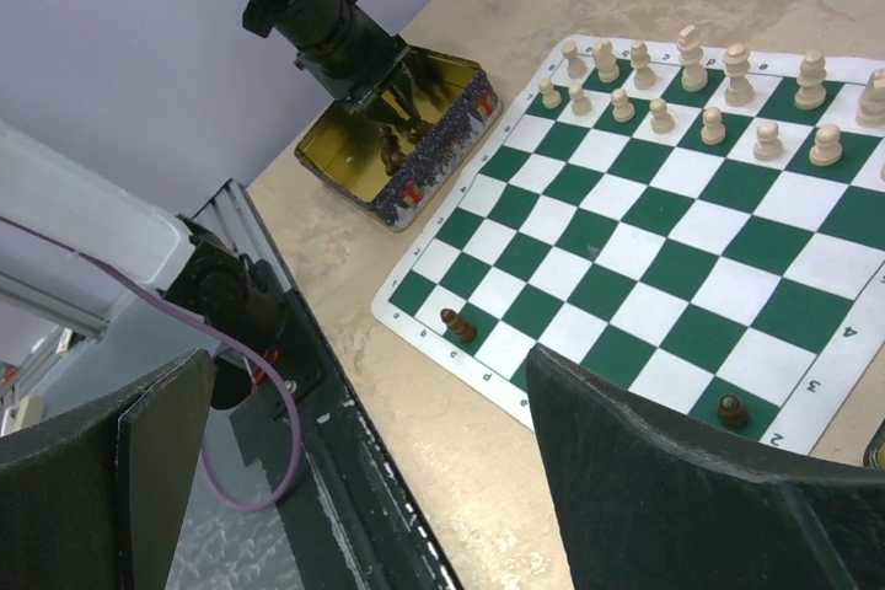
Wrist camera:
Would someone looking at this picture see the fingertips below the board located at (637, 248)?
Yes.
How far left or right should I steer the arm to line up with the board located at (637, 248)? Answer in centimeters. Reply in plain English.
Measured sideways from the fingers, the position of the board located at (637, 248) is 19.5 centimeters right.
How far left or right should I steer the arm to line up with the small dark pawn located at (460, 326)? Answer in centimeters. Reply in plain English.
Measured sideways from the fingers, the position of the small dark pawn located at (460, 326) is 7.0 centimeters right.
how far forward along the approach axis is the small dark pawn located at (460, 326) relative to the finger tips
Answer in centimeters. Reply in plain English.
Looking down the gripper's axis, the fingertips are behind the small dark pawn located at (460, 326) by 16.7 centimeters.
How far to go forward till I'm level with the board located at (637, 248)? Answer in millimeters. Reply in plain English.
Projected onto the approach axis, the distance from the fingertips to the board located at (637, 248) comes to 193 millimeters.
